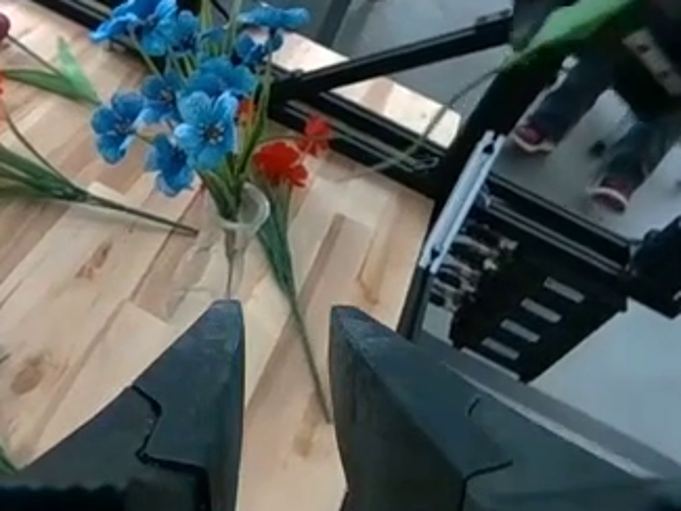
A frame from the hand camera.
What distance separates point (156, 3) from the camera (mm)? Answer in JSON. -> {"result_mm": 356}
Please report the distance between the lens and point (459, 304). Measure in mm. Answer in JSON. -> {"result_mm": 889}
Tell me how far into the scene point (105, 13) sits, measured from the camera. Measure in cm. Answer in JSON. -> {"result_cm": 75.7}
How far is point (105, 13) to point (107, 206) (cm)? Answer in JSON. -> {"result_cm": 29.4}
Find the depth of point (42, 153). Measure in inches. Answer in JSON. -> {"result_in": 24.0}
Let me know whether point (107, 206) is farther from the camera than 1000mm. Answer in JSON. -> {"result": false}
